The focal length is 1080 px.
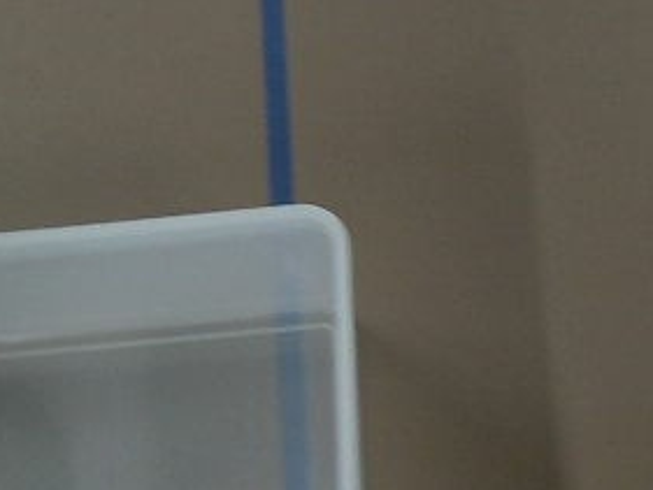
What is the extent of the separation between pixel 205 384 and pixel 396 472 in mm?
81

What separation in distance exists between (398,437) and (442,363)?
33 mm

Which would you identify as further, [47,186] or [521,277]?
[47,186]

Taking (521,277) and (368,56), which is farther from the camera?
(368,56)

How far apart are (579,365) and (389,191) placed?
10.4 cm

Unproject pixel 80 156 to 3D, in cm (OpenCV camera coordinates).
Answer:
(-9.9, -3.5, 46.1)

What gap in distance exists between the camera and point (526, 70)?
44.6 cm

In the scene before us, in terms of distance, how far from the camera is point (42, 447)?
16.82 inches

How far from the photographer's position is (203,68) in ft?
1.525

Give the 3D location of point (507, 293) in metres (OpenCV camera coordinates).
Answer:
(0.071, 0.019, 0.420)

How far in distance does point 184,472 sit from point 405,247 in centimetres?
12.2

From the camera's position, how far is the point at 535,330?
41.5 centimetres

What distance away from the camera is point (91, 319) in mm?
415

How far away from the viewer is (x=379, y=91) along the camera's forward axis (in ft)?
1.482

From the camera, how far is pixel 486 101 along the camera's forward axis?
17.49 inches

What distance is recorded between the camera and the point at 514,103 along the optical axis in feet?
1.451

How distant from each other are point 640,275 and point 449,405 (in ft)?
0.299

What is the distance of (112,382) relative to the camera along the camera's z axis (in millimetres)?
430

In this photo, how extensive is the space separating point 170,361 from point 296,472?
0.066 m

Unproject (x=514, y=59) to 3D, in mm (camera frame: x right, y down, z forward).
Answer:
(78, -77, 448)
